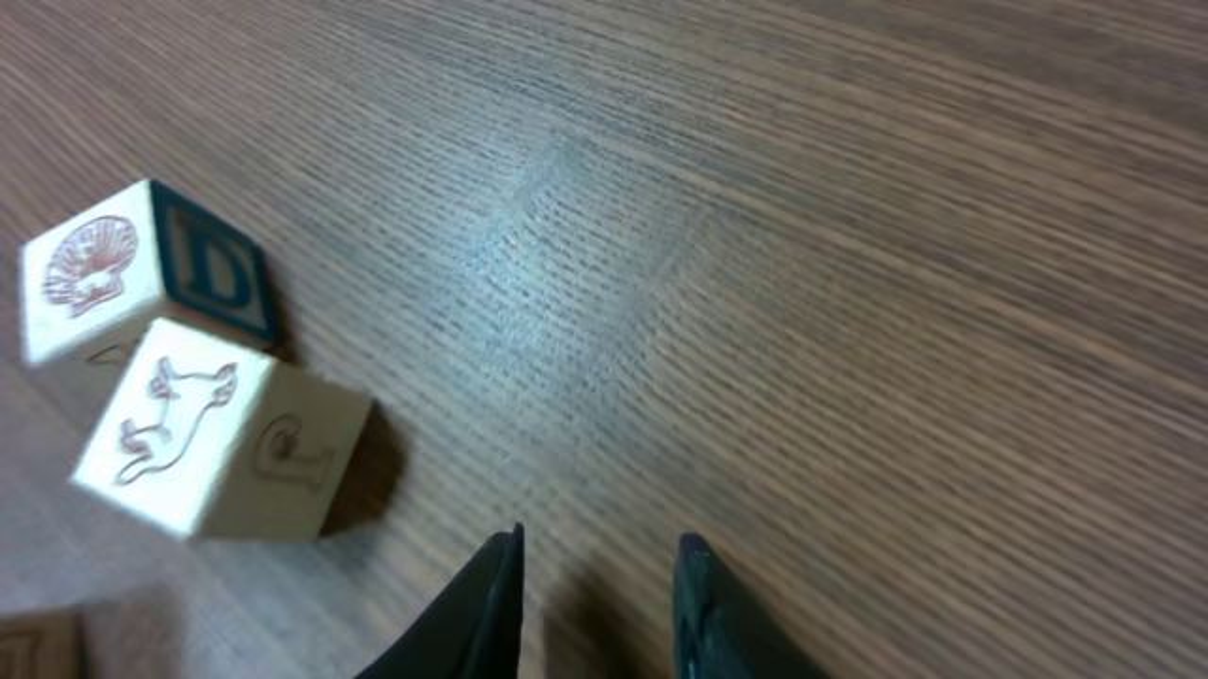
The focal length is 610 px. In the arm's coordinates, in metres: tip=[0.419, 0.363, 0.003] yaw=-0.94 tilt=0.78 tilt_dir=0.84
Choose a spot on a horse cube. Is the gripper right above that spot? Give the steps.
Horse cube: pixel (229, 432)
Going straight down, the gripper lands at: (611, 561)
Error right in the picture ≈ -0.057 m
Error up in the picture ≈ 0.019 m
Picture right, in the arm's axes = (cos(yaw), sin(yaw)) = (cos(-0.94), sin(-0.94)) = (0.590, -0.808)
Picture up, in the arm's axes = (-sin(yaw), cos(yaw)) = (0.808, 0.590)
Move = error right × picture right + error up × picture up = -0.057 × (0.590, -0.808) + 0.019 × (0.808, 0.590) = (-0.018, 0.057) m
Goal = tip + move = (0.419, 0.363) + (-0.018, 0.057) = (0.401, 0.420) m
Distance to move = √((-0.018)² + 0.057²) = 0.060 m
Lined up (within 0.02 m)? 0.060 ≥ 0.02, so no
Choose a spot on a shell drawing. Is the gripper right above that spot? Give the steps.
Shell drawing: pixel (95, 255)
Going straight down, the gripper lands at: (611, 561)
Error right in the picture ≈ -0.094 m
Error up in the picture ≈ 0.054 m
Picture right, in the arm's axes = (cos(yaw), sin(yaw)) = (cos(-0.94), sin(-0.94)) = (0.590, -0.808)
Picture up, in the arm's axes = (-sin(yaw), cos(yaw)) = (0.808, 0.590)
Move = error right × picture right + error up × picture up = -0.094 × (0.590, -0.808) + 0.054 × (0.808, 0.590) = (-0.012, 0.108) m
Goal = tip + move = (0.419, 0.363) + (-0.012, 0.108) = (0.407, 0.471) m
Distance to move = √((-0.012)² + 0.108²) = 0.109 m
Lined up (within 0.02 m)? 0.109 ≥ 0.02, so no
